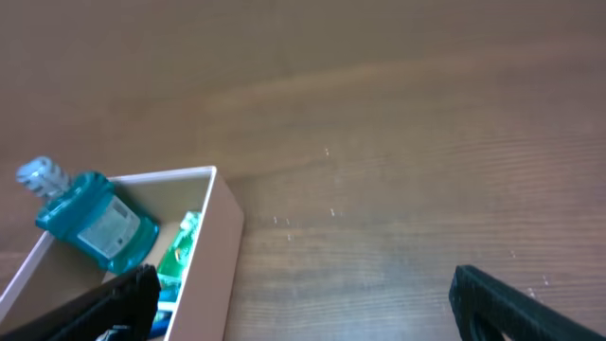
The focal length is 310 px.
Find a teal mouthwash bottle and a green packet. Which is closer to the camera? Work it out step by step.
Teal mouthwash bottle: pixel (85, 214), depth ≈ 32.8 cm
Green packet: pixel (175, 260), depth ≈ 36.2 cm
Depths: 32.8 < 36.2
Answer: teal mouthwash bottle
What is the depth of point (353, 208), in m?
0.397
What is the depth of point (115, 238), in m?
0.362
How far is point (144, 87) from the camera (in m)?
0.678
